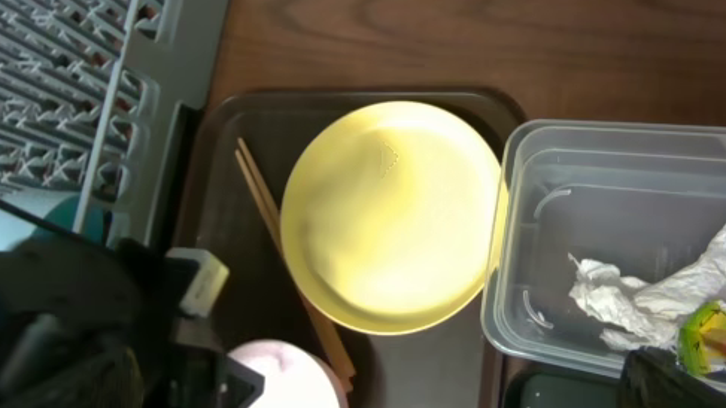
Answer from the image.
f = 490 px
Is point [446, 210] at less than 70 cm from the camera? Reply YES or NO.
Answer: YES.
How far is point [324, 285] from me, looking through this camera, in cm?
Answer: 40.1 cm.
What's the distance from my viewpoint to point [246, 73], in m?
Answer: 0.482 m.
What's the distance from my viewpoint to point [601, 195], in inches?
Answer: 13.6 in.
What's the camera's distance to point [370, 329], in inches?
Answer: 14.5 in.
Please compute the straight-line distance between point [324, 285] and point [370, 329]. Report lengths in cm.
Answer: 5.7 cm.
